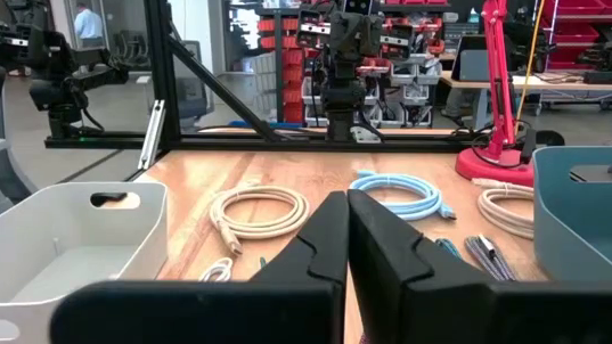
(1) In the wrist camera's image, what's the vertical gap between the tray at 59,245 and the gripper's pointing direction?
Solution: 19.4 centimetres down
(2) left shift needed to align gripper with the tray at 59,245?
Solution: Yep
(3) Compute the distance along the gripper's forward axis from the finger tips to the tray at 59,245.
Solution: 24.2 centimetres
